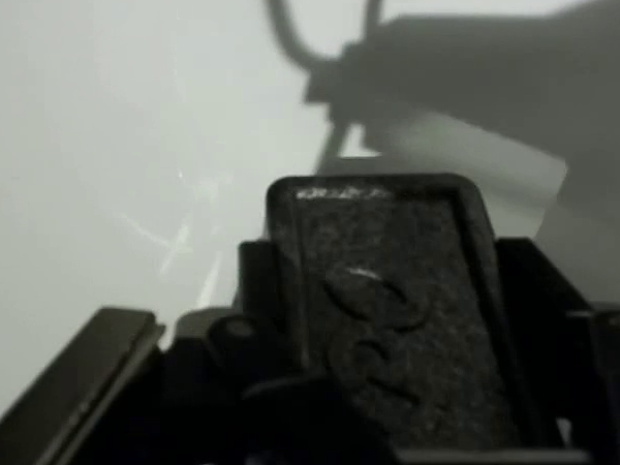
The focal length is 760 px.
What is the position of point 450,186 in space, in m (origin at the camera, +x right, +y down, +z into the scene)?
(0.031, -0.010, 0.170)

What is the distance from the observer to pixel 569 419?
13.8 cm

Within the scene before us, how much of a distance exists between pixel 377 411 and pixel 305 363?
0.051 feet

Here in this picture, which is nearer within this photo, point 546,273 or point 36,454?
point 36,454

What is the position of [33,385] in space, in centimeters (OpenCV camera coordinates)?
(-3.9, 2.2, 10.5)

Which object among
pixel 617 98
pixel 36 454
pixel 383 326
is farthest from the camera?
pixel 617 98

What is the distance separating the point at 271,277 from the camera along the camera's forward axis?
0.143m

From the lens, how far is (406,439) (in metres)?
0.138

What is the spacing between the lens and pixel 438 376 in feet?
0.474

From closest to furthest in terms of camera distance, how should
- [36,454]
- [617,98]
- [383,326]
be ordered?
[36,454], [383,326], [617,98]

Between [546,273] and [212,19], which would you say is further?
[212,19]

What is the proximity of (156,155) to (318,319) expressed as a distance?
380 millimetres

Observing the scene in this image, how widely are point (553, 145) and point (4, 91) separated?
1.234 feet

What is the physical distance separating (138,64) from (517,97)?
254 mm

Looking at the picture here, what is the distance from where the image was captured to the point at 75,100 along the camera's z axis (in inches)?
20.25

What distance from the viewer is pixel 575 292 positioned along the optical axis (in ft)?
0.469

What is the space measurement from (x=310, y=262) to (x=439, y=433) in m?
0.042

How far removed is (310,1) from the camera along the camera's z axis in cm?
50.9

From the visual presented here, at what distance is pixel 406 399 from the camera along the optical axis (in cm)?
14.3

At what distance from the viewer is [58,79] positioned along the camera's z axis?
1.694ft

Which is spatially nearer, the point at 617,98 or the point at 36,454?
the point at 36,454

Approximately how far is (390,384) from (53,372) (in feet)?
0.206

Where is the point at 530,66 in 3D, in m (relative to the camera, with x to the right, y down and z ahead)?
(0.143, -0.108, 0.501)
